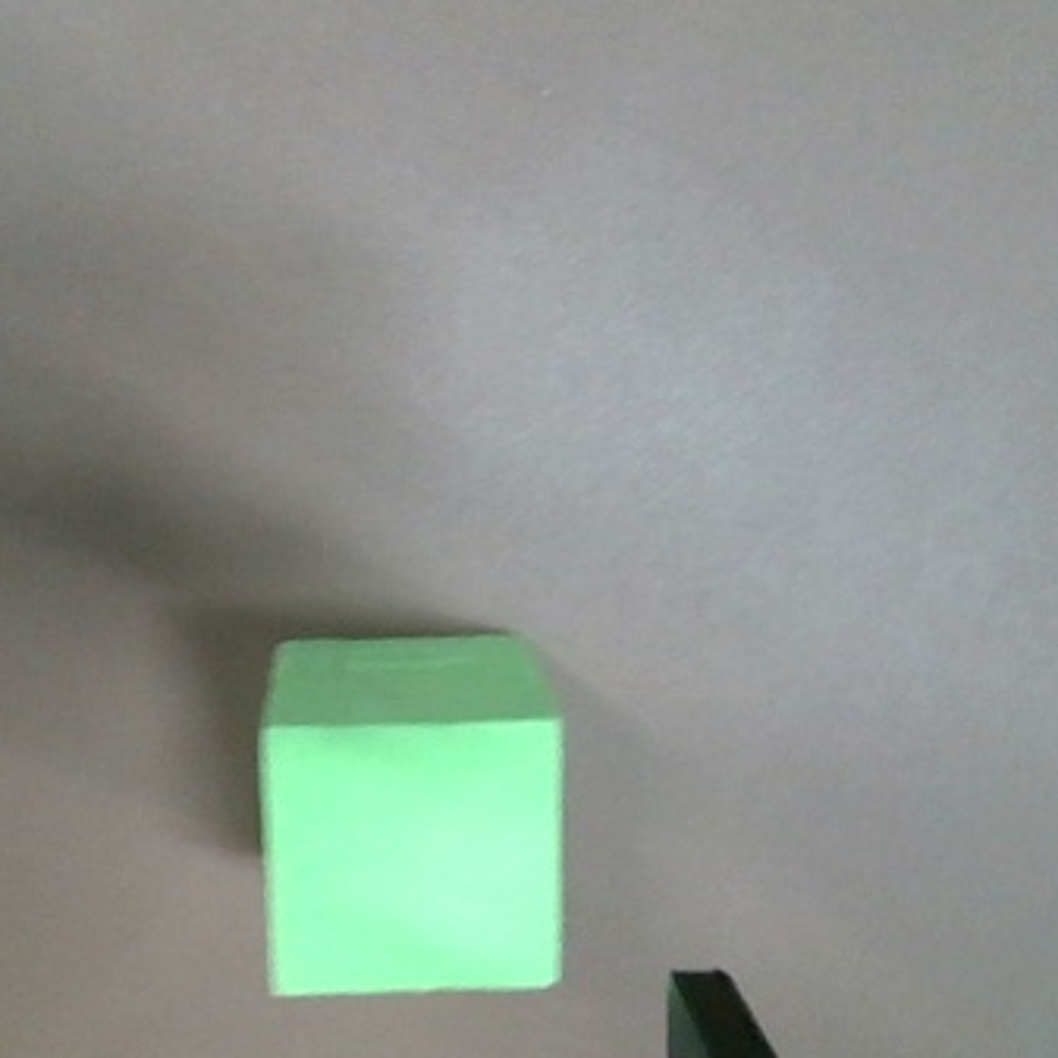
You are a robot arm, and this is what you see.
need width of the green block
(in m) Roughly 0.062 m.
How far away does the green block sit from the point where this was shot in m? Roughly 0.250 m.
